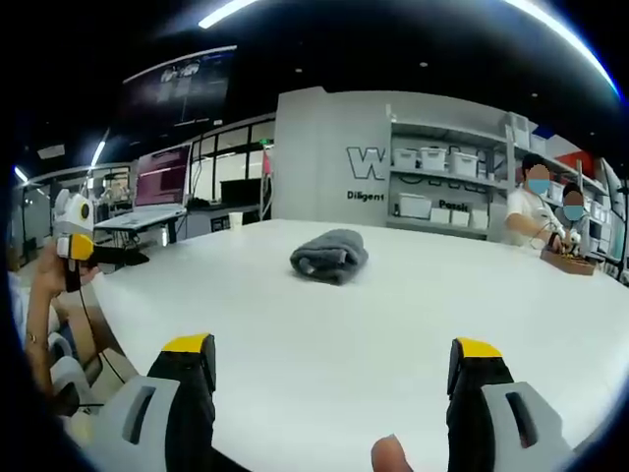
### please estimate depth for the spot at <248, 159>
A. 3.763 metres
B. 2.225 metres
A

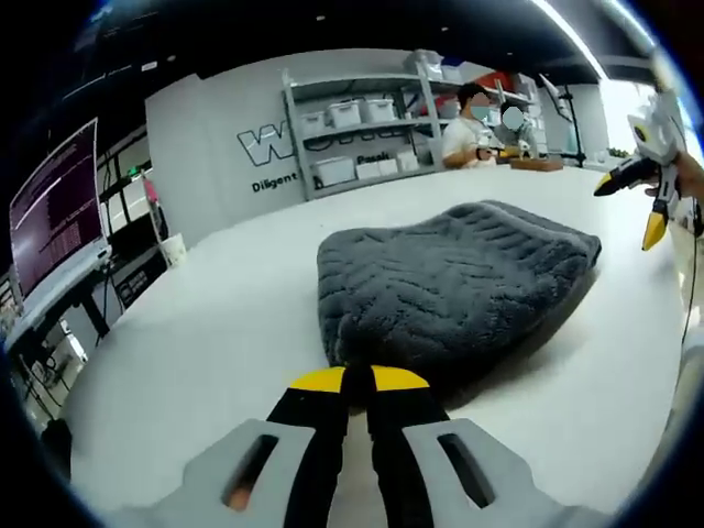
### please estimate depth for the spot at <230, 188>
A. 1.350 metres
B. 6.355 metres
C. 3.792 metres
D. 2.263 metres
D

